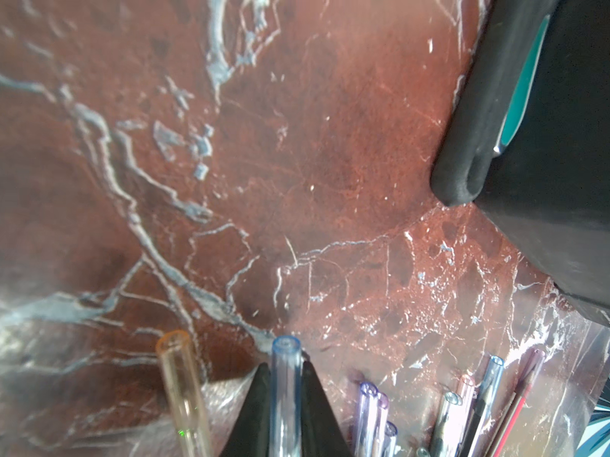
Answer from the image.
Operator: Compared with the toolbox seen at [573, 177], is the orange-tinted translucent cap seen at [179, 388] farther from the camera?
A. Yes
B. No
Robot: B
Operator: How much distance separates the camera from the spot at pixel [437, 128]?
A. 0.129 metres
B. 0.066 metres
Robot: A
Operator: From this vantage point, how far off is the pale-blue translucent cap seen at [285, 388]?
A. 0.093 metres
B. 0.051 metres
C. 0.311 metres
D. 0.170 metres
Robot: A
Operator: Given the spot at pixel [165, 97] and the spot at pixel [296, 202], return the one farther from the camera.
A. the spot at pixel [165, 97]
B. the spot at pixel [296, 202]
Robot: B
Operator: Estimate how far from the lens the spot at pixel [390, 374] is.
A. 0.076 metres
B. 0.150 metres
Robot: B
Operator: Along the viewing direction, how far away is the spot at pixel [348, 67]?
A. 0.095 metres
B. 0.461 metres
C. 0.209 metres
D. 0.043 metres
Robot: A
